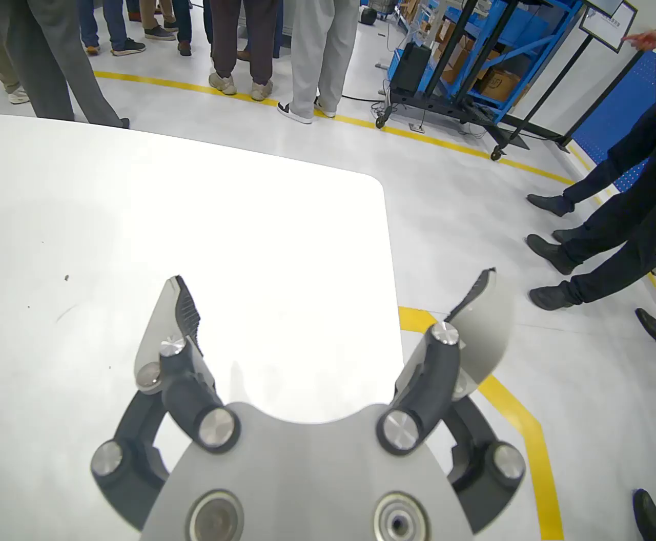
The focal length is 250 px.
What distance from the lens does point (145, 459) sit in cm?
6.7

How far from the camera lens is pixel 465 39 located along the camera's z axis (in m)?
1.91

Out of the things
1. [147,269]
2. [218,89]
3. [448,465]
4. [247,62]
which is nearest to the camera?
[147,269]

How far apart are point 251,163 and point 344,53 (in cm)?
151.6

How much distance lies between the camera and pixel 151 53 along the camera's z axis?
1843mm

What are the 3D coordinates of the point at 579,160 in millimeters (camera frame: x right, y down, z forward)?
(2681, -1031, 2260)

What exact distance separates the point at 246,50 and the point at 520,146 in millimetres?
2600

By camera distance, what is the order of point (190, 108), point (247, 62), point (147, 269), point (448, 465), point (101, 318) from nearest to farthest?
point (101, 318), point (147, 269), point (448, 465), point (190, 108), point (247, 62)

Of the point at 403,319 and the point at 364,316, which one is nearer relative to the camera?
the point at 364,316

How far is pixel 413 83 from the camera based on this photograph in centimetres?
173.6

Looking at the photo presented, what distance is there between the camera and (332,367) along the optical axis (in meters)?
0.25

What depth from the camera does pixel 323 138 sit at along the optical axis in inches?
61.72

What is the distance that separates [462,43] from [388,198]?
1841 mm

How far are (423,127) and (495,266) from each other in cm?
130.3

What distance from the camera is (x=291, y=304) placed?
0.28 meters

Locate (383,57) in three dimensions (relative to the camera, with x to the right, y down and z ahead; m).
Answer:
(0.764, -2.415, 2.783)

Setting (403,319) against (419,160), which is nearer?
(403,319)

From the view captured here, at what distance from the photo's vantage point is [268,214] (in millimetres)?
339

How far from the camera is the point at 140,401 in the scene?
78 millimetres

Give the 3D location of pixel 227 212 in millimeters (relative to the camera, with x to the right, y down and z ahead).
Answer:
(-123, -65, 329)

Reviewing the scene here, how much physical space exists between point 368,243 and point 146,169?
333mm

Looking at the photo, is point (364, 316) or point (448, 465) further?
point (448, 465)

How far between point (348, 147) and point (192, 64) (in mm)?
1467
